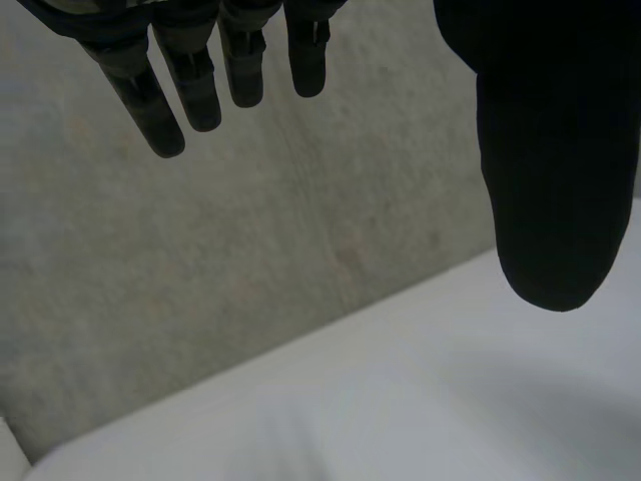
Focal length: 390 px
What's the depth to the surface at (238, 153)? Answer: Maybe 65.2 centimetres.
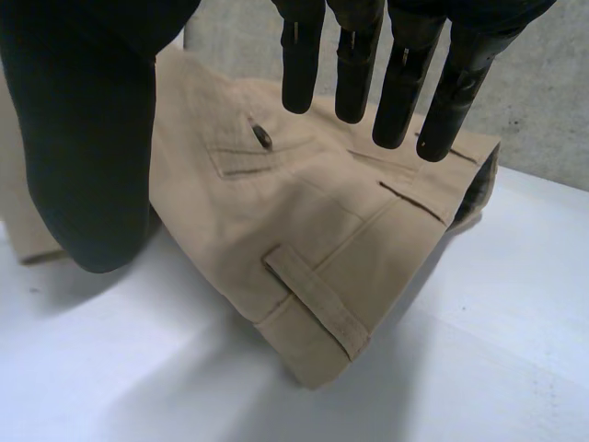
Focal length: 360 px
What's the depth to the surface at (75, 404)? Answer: Maybe 15.2 centimetres.
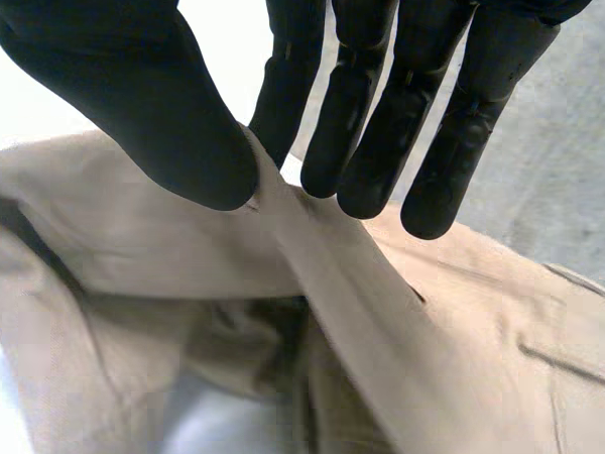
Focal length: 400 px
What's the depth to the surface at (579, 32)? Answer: Maybe 55.8 centimetres.
